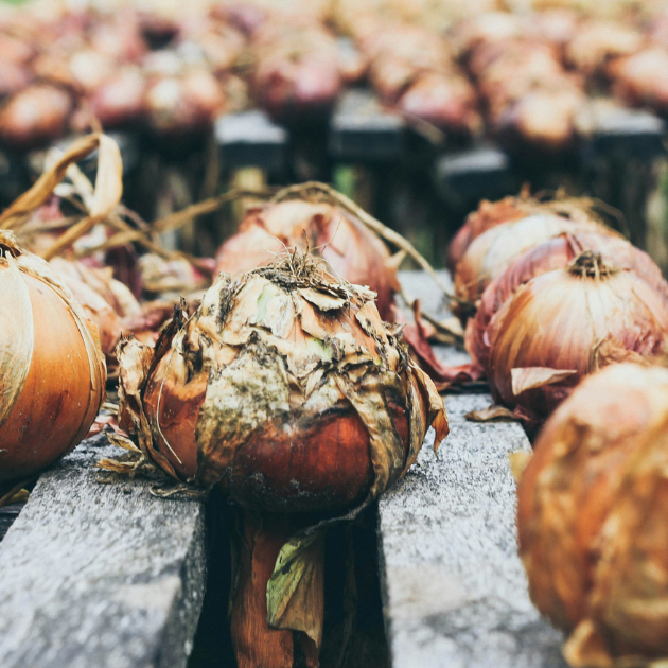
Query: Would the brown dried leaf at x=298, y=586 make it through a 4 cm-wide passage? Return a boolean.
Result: true
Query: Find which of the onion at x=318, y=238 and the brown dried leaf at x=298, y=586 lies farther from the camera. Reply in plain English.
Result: The onion.
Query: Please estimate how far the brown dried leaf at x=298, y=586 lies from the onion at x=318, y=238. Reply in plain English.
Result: About 17.7 cm.
